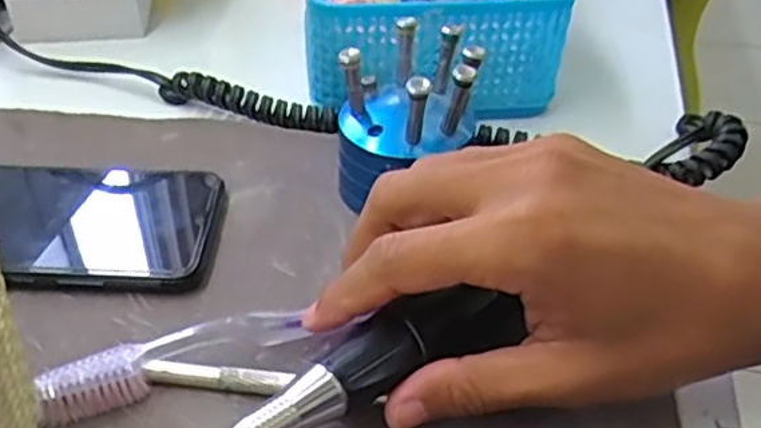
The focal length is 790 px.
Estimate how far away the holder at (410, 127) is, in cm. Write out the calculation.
Opposite edges: (461, 27), (352, 211)
Real size ≈ 9.3 cm
Size in pixels = √((461 − 352)² + (211 − 27)²) = 214 px
Distance from the camera = focal length × real size / size in pixels = 790 × 9.3 / 214 = 34.3 cm
